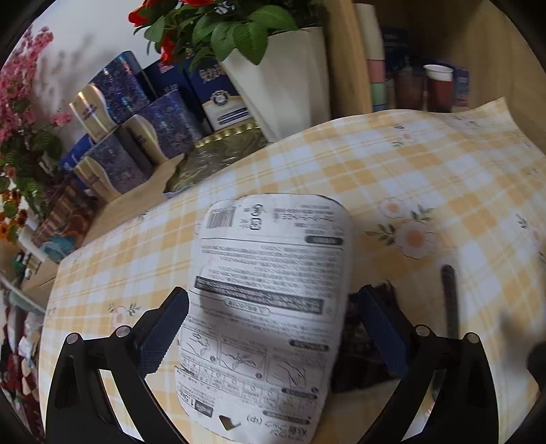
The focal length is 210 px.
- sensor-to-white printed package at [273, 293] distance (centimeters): 10.8
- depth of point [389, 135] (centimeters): 24.1
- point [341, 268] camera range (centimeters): 9.9
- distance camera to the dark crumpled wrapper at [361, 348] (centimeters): 9.6
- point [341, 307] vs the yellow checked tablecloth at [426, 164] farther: yellow checked tablecloth at [426, 164]
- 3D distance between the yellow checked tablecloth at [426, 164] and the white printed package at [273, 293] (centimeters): 23.0
